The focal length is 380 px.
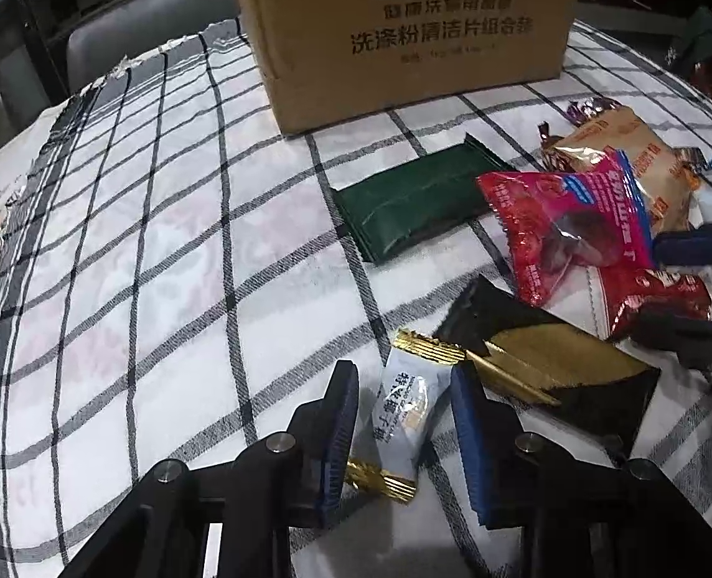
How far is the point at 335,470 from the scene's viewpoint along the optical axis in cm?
8.2

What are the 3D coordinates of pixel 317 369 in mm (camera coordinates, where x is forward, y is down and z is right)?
(143, 30, -15)

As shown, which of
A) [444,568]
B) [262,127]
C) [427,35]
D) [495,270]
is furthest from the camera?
[262,127]

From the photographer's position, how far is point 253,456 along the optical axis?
7.8cm

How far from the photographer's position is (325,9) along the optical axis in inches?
6.55

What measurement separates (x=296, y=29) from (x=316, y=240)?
0.118 meters

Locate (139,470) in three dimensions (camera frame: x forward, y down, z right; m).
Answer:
(0.127, 0.074, -0.092)

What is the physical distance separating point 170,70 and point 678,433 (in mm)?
570

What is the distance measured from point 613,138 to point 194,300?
0.721ft

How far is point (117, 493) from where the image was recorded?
0.398 ft

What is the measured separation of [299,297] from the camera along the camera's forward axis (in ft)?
0.535

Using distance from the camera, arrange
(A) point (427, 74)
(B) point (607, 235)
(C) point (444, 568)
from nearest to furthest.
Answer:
(C) point (444, 568)
(B) point (607, 235)
(A) point (427, 74)

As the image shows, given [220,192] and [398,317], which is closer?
[398,317]

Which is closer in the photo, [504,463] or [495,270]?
[504,463]

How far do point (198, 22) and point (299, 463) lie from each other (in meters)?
0.709

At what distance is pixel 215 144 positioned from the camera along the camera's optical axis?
0.812ft

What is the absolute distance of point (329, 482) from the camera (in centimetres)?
7.5

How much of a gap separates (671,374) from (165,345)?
22.0 cm

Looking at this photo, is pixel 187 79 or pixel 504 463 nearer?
pixel 504 463

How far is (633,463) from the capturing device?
0.059 meters

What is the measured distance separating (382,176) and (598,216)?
0.104 m

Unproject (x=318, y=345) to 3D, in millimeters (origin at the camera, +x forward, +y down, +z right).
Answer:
(149, 22, -15)

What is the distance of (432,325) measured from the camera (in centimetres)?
14.7
